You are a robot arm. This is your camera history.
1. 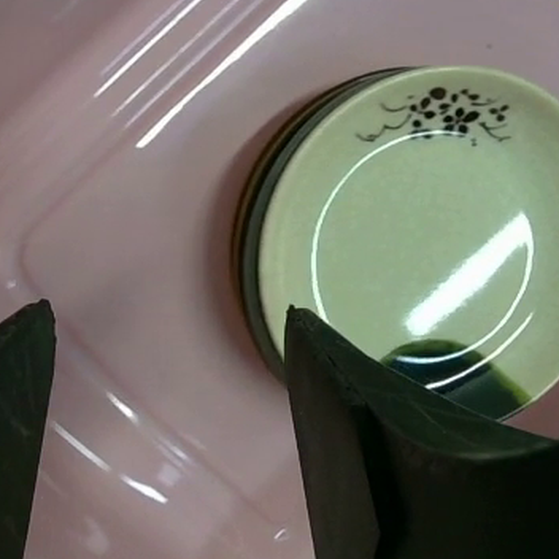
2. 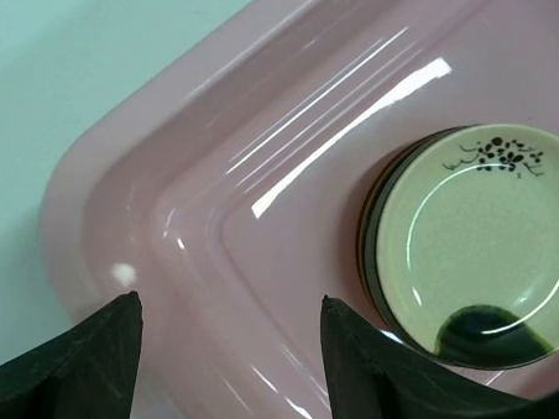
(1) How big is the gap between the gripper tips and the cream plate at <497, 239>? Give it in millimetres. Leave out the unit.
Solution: 222
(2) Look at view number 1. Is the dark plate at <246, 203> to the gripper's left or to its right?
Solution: right
